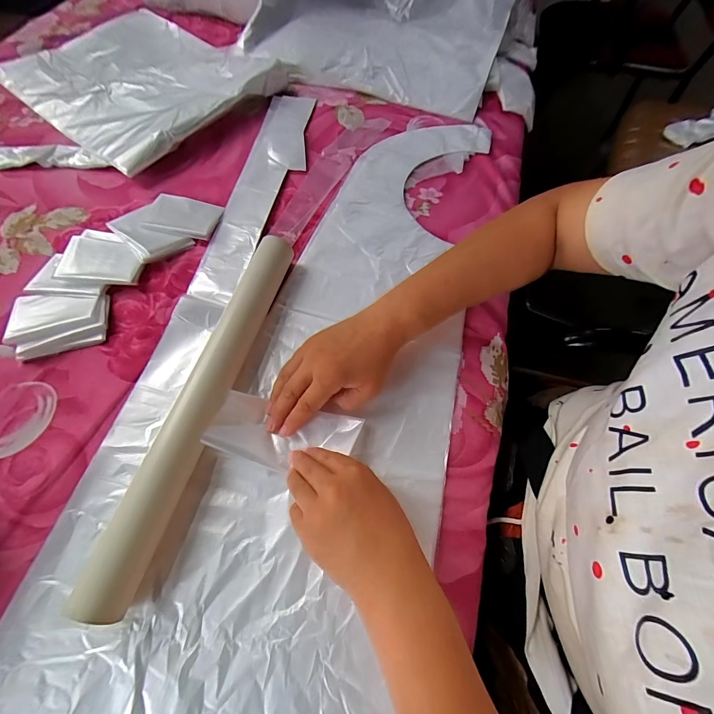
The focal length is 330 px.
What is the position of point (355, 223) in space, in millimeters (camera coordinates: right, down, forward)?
(-2, -170, 421)

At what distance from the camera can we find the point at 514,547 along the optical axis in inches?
11.79

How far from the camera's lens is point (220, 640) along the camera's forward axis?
24.6cm

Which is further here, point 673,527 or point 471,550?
point 471,550

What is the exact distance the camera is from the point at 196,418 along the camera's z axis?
0.284 m

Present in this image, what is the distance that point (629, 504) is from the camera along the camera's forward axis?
18.8 centimetres

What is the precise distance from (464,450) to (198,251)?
378mm

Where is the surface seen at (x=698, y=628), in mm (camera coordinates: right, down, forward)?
(153, 122, 148)

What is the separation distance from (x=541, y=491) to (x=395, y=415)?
14.4cm

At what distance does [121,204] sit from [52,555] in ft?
1.311

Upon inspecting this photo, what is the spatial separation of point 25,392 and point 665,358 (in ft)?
1.729

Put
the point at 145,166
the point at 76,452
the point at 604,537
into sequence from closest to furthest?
the point at 604,537, the point at 76,452, the point at 145,166

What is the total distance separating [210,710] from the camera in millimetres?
230

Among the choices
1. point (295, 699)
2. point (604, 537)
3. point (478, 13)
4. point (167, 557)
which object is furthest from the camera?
point (478, 13)

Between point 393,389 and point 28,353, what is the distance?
36.9 centimetres

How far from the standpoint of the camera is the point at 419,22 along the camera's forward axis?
593mm

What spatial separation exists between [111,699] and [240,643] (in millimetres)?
90

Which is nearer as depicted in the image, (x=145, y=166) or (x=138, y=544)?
(x=138, y=544)

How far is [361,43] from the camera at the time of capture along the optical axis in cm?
55.0

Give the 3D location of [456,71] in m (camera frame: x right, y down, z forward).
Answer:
(0.170, -0.487, 0.563)

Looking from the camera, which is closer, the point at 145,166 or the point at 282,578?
the point at 282,578

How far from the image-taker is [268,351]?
13.72 inches

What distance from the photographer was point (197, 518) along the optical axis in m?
0.280
